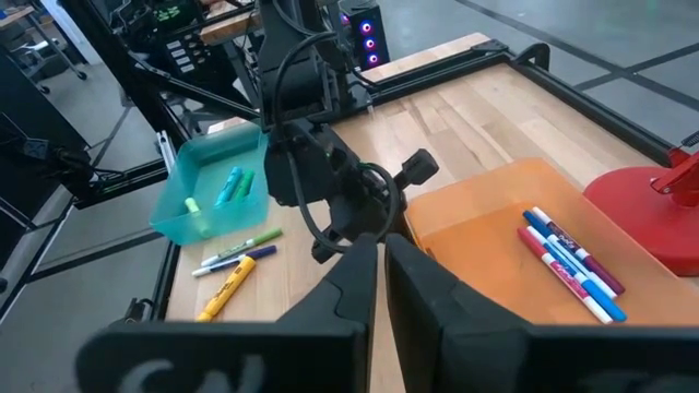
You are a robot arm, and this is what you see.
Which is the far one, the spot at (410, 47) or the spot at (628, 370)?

That would be the spot at (410, 47).

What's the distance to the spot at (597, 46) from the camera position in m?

Its depth is about 2.32 m.

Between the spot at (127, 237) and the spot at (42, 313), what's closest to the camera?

The spot at (42, 313) is closer.

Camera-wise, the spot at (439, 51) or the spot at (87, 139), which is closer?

The nearer one is the spot at (439, 51).

